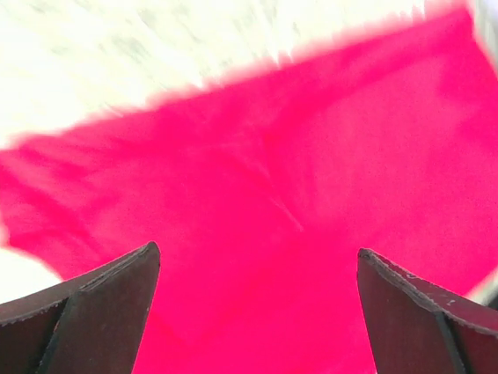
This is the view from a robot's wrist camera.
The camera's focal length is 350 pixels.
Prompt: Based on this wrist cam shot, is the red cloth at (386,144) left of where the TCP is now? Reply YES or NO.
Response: NO

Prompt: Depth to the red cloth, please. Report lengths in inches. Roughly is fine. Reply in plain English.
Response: The camera's distance to the red cloth comes out to 17 in.

